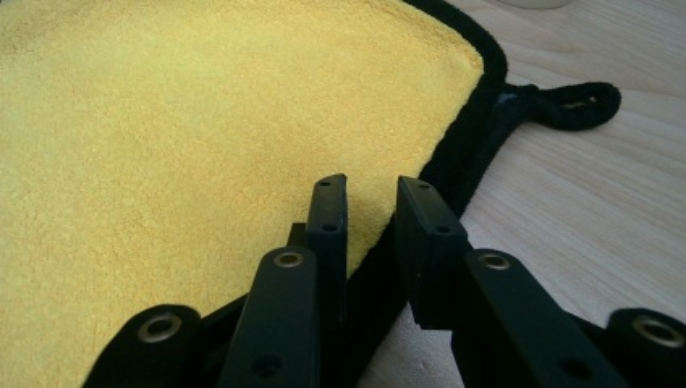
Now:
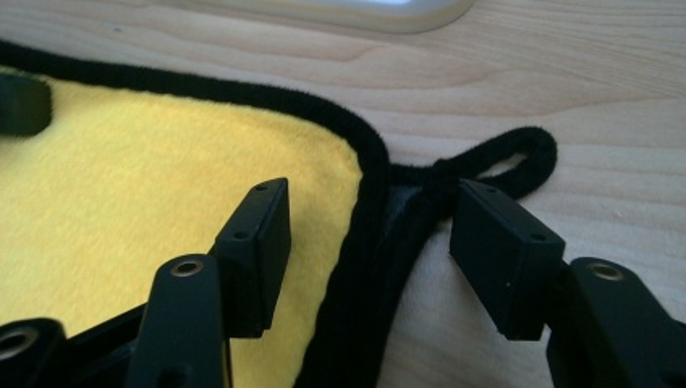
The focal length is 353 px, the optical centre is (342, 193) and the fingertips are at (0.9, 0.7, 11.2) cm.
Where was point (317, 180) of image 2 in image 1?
[443, 68]
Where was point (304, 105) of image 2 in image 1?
[447, 13]
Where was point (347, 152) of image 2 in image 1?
[474, 55]
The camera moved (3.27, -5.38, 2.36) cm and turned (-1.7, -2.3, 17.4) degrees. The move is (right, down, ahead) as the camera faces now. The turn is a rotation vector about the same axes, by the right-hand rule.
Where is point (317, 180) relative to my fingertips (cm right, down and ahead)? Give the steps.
Match in image 1: (443, 68)
Lens distortion: small
With the camera's turn undone = (443, 68) rotated by (1.7, 2.3, -17.4) degrees = (415, 28)
Parallax in y = 28 - 180 = -152 px
Pixels from centre = 28 - 193 = -165 px
Depth = (focal length · move down - pixels from centre · move ahead) / parallax = (353 · (-5.38) - (-165) · 2.36) / (-152) = (-1899.14 - (-389.4)) / (-152) = -1509.74 / (-152) = 9.9 cm
Right of the camera = (x - centre x) · depth / focal length = (317 - 342) · 9.9 / 353 = -0.7 cm
Down from the camera = (y - centre y) · depth / focal length = (180 - 193) · 9.9 / 353 = -0.4 cm
Offset = (right, down, depth) - fingertips = (-0.7, -0.4, 9.9) - (0.9, 0.7, 11.2) = (-1.6, -1.1, -1.3) cm
Is that point where the fingertips would close? maybe
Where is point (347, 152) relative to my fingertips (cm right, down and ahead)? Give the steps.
Match in image 1: (474, 55)
Lens distortion: small
With the camera's turn undone = (474, 55) rotated by (1.7, 2.3, -17.4) degrees = (442, 5)
Parallax in y = 5 - 152 = -147 px
Pixels from centre = 5 - 193 = -188 px
Depth = (focal length · move down - pixels from centre · move ahead) / parallax = (353 · (-5.38) - (-188) · 2.36) / (-147) = (-1899.14 - (-443.68)) / (-147) = -1455.46 / (-147) = 9.9 cm
Right of the camera = (x - centre x) · depth / focal length = (347 - 342) · 9.9 / 353 = 0.1 cm
Down from the camera = (y - centre y) · depth / focal length = (152 - 193) · 9.9 / 353 = -1.1 cm
Offset = (right, down, depth) - fingertips = (0.1, -1.1, 9.9) - (0.9, 0.7, 11.2) = (-0.8, -1.8, -1.3) cm
Is that point where the fingertips would close? no
